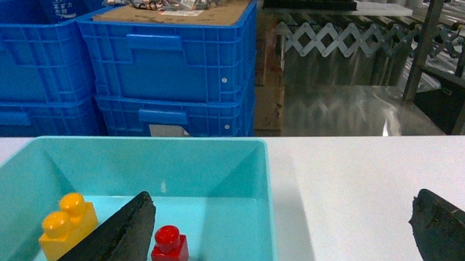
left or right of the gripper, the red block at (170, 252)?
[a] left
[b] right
[a] left
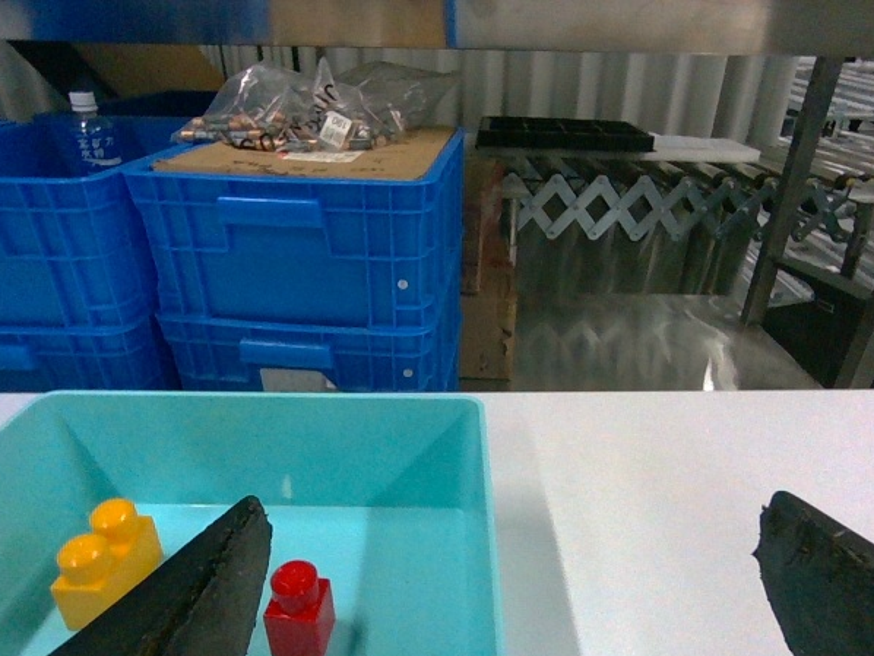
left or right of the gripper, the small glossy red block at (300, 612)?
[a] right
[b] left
[b] left
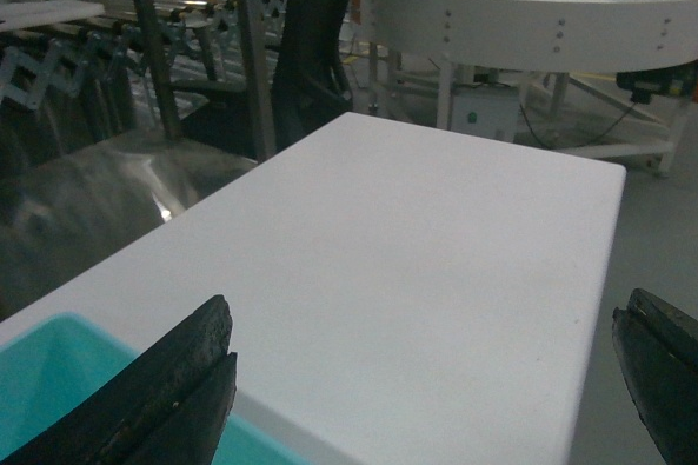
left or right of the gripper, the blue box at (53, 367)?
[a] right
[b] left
[b] left
